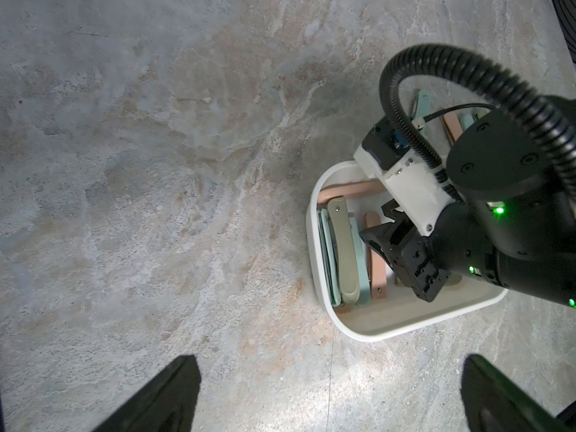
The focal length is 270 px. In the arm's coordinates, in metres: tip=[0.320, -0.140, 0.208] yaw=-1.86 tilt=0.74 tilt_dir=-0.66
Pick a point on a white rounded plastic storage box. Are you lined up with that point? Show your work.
White rounded plastic storage box: pixel (376, 321)
Where the gripper would land if it went straight down: (265, 307)
Gap right in the image ≈ 0.113 m
Gap up in the image ≈ -0.013 m
Image right, in the arm's axes = (cos(yaw), sin(yaw)) = (cos(-1.86), sin(-1.86)) = (-0.285, -0.958)
Image up, in the arm's axes = (-sin(yaw), cos(yaw)) = (0.958, -0.285)
Move = gap right * image right + gap up * image up = 0.113 * (-0.285, -0.958) + (-0.013) * (0.958, -0.285) = (-0.045, -0.105) m
Goal = tip + move = (0.320, -0.140) + (-0.045, -0.105) = (0.275, -0.245) m
Distance to move = sqrt((-0.045)^2 + (-0.105)^2) = 0.114 m
Lined up (within 0.02 m)? 0.114 >= 0.02, so no
